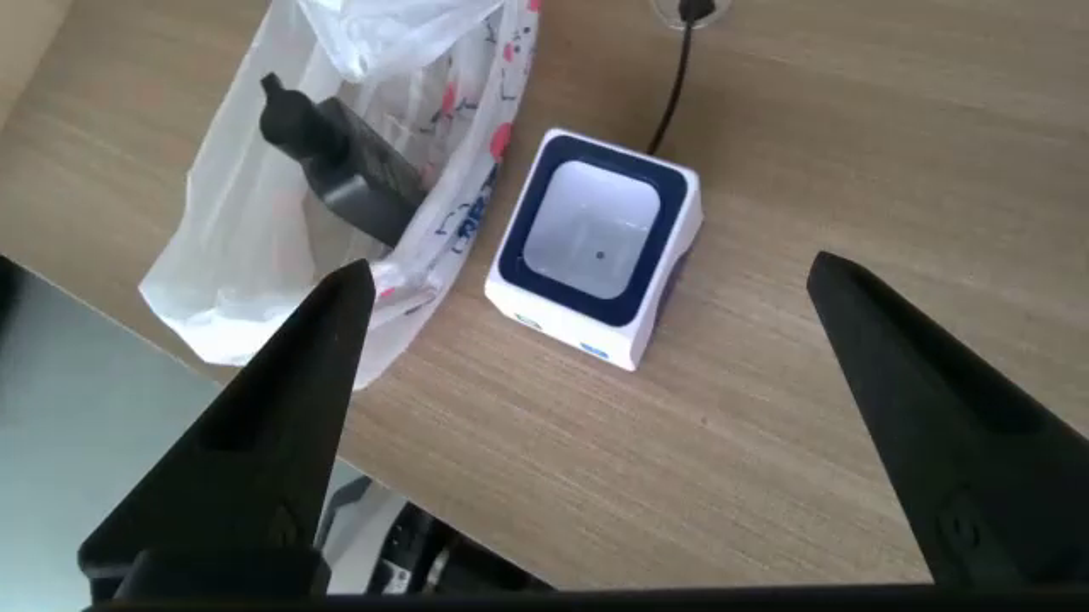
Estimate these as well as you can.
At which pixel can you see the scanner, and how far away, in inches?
x=594, y=242, 12in

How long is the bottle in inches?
4

